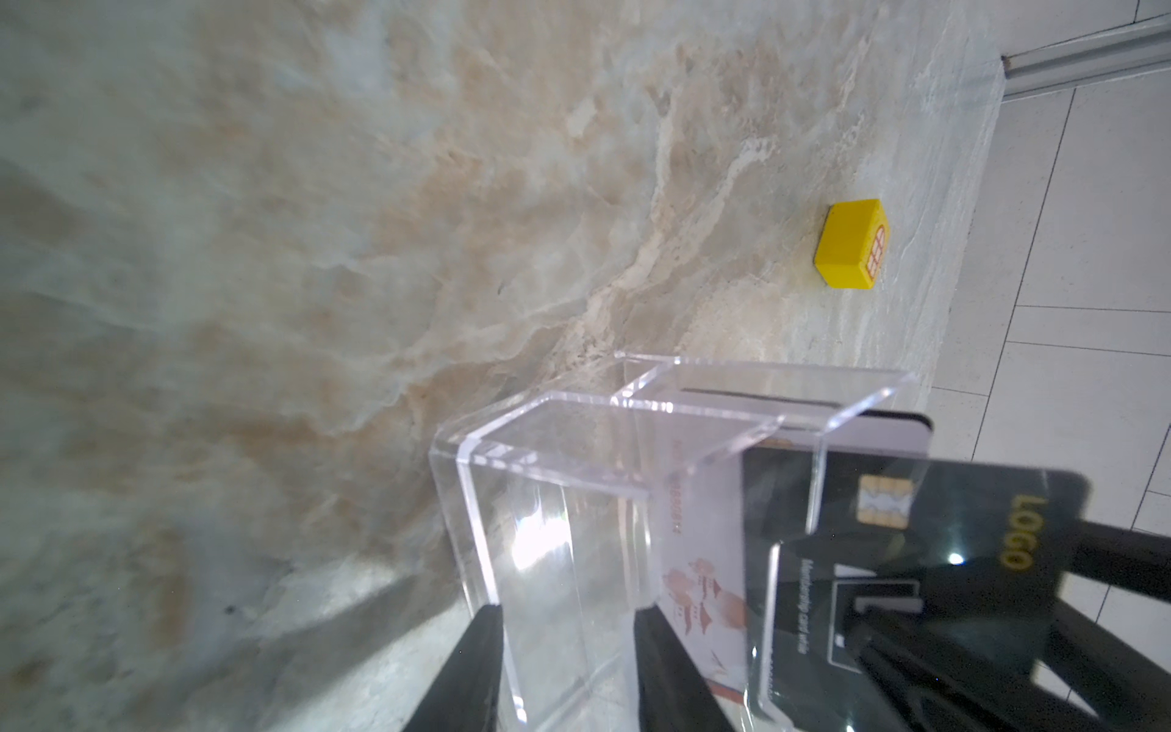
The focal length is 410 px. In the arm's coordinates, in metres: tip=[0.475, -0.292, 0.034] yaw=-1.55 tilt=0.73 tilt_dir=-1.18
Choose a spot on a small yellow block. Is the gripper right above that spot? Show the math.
Small yellow block: pixel (855, 237)
Where the gripper would land: (517, 580)
Offset right in the picture ≈ 0.191 m
Offset up in the picture ≈ 0.093 m
Picture right, in the arm's axes = (cos(yaw), sin(yaw)) = (cos(-1.55), sin(-1.55)) = (0.021, -1.000)
Picture up, in the arm's axes = (-sin(yaw), cos(yaw)) = (1.000, 0.021)
Move = offset right * picture right + offset up * picture up = 0.191 * (0.021, -1.000) + 0.093 * (1.000, 0.021) = (0.097, -0.189) m
Target = tip + move = (0.475, -0.292) + (0.097, -0.189) = (0.572, -0.481) m
Distance to move = sqrt(0.097^2 + (-0.189)^2) = 0.212 m
Lined up (within 0.02 m)? 0.212 >= 0.02, so no
